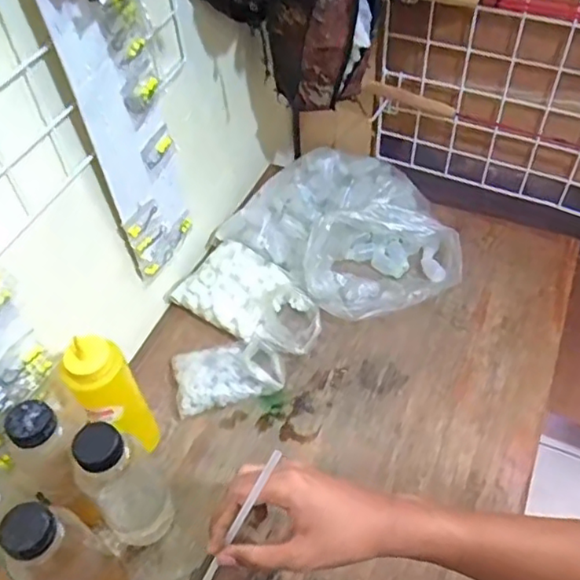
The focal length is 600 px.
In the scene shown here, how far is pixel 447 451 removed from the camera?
27.00 inches

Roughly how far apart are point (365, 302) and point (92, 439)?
0.405 metres

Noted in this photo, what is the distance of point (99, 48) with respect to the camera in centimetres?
51.8

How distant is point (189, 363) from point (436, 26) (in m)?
0.538

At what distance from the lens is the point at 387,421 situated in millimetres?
711

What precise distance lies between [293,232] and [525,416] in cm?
37.8

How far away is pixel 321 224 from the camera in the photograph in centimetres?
81.7

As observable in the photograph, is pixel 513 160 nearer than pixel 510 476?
No

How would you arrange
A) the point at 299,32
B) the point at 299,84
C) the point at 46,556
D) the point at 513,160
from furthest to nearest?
the point at 513,160 > the point at 299,84 > the point at 299,32 > the point at 46,556

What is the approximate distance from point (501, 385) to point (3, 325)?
1.800ft

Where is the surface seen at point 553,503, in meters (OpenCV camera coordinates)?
(0.620, 0.502, 1.417)

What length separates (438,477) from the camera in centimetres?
67.1

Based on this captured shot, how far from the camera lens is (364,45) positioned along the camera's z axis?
707mm

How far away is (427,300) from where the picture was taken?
2.627 feet

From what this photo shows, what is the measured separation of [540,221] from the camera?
36.13 inches

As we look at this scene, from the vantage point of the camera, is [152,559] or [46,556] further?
[152,559]

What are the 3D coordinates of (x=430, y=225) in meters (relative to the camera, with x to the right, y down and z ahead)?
(0.188, -0.086, 0.806)

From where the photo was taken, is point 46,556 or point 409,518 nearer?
point 409,518

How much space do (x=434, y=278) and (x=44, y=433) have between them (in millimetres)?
517

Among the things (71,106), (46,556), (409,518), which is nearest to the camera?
(409,518)

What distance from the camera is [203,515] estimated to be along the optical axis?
64.8 cm

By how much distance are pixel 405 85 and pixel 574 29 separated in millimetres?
240

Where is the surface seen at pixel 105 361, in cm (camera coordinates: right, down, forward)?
(-17.5, 6.8, 57.3)
